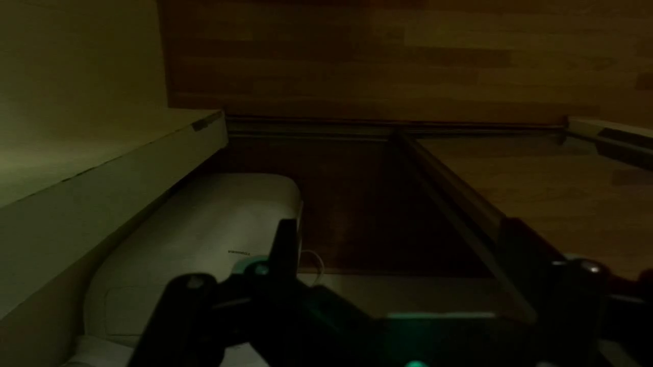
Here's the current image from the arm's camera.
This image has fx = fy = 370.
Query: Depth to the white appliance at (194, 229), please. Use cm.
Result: 78.5 centimeters
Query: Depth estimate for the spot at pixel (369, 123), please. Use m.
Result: 1.122 meters
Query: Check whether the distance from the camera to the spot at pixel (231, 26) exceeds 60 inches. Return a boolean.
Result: false
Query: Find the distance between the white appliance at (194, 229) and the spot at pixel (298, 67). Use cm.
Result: 55.1 centimeters
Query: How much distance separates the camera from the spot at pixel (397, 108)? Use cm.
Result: 110.6 centimeters
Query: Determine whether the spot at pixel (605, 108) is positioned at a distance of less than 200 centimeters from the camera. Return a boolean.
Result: true
